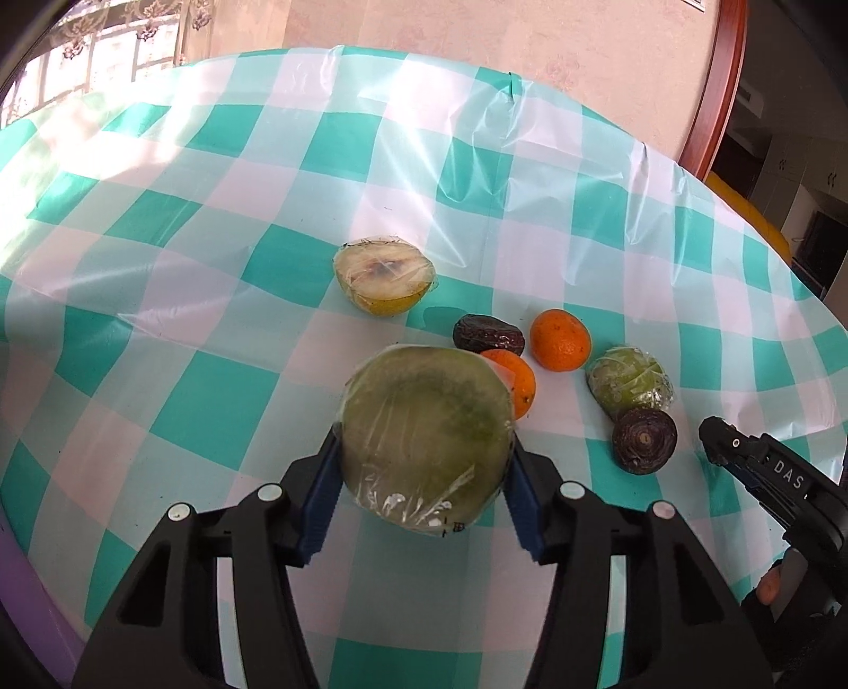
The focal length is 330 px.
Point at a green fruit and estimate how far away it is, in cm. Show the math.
Location: (425, 415)
Edges: (341, 428), (510, 449)
Apparent span = √((510 - 341)² + (449 - 428)²) = 170 px
True span ≈ 5.5 cm
Depth = focal length · true span / apparent span = 330 · 5.5 / 170 = 10.7 cm
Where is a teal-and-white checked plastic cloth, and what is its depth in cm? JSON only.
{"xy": [184, 341], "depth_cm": 15.7}
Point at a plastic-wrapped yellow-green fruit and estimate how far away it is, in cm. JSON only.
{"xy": [625, 379], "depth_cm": 17.4}
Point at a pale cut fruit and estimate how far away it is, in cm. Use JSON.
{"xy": [381, 273], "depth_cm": 19.1}
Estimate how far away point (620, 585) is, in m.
0.10
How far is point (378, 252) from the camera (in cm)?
20.4
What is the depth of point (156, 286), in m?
0.15
